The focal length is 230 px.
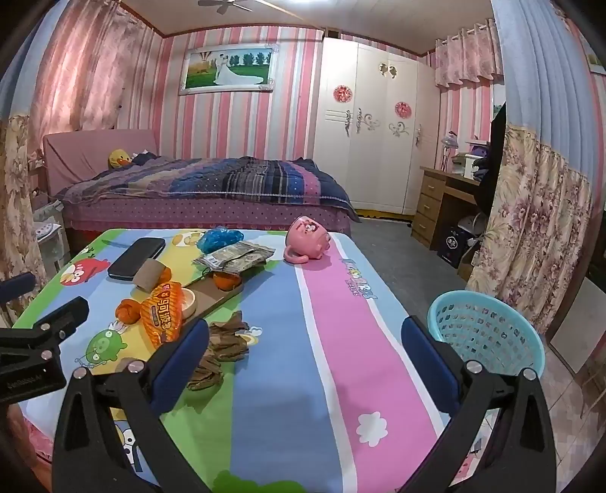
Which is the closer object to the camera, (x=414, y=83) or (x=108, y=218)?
(x=108, y=218)

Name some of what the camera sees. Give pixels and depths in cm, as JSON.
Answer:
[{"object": "counter", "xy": [333, 342], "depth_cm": 28.3}]

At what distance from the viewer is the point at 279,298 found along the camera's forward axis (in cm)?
35.8

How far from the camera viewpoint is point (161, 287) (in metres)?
0.31

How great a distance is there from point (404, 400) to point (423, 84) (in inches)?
126.97

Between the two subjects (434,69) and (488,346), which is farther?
(434,69)

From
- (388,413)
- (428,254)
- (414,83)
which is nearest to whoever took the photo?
(388,413)

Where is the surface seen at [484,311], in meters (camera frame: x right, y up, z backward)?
(0.371, -0.128, -0.362)

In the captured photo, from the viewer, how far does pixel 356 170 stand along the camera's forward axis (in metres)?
2.50

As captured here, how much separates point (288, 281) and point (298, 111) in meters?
2.96

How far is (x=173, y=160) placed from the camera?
8.296 feet

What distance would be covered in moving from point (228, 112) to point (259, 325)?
313.6 centimetres

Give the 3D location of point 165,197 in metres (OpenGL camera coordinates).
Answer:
(-0.761, 0.283, -1.105)

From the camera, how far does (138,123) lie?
7.125 ft

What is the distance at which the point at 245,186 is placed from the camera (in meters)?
1.17

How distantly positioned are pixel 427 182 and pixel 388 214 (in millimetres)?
812

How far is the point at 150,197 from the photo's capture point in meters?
1.09

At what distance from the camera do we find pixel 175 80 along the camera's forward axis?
225.5cm
